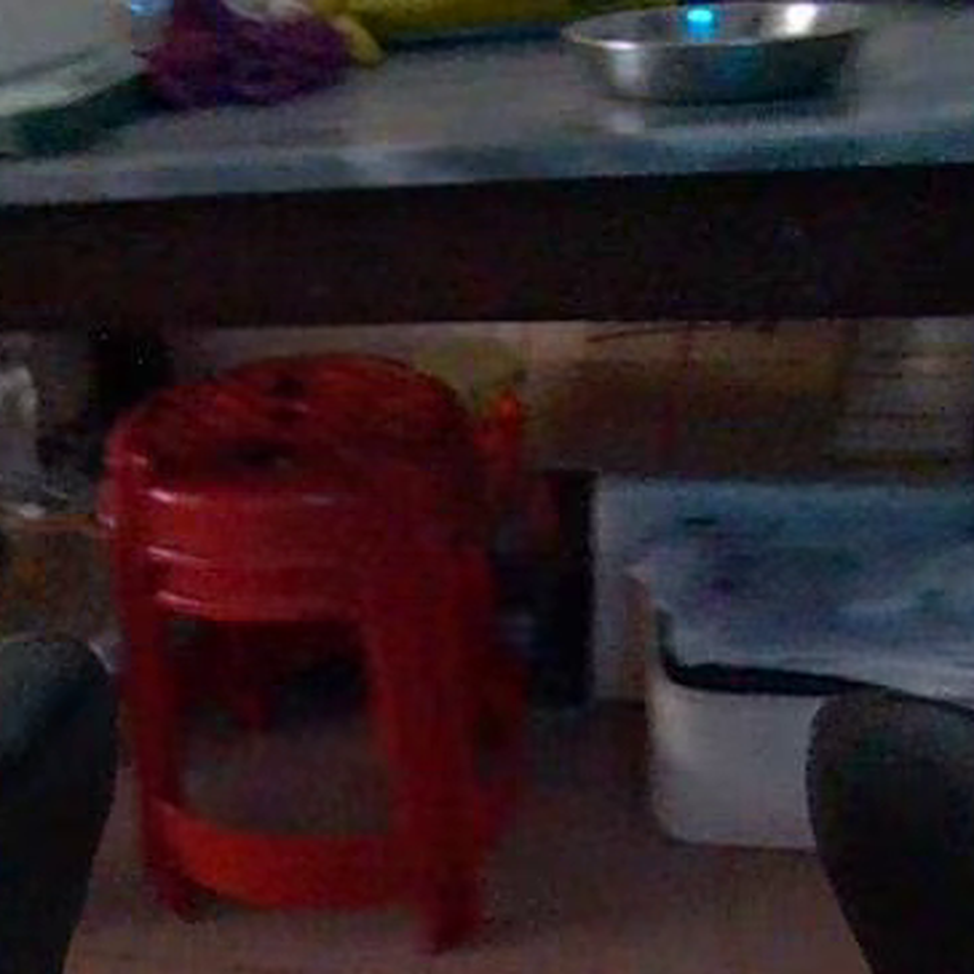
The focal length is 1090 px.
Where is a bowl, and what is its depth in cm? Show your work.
Location: (689, 52)
Opposite edges: (581, 53), (852, 53)
Apparent size = 852 - 581 = 271 px
Physical size ≈ 12.9 cm
Distance from the camera = focal length * physical size / apparent size = 1090 * 12.9 / 271 = 51.9 cm
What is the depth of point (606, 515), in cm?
110.0
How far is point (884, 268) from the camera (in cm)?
52.3
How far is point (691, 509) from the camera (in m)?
1.074
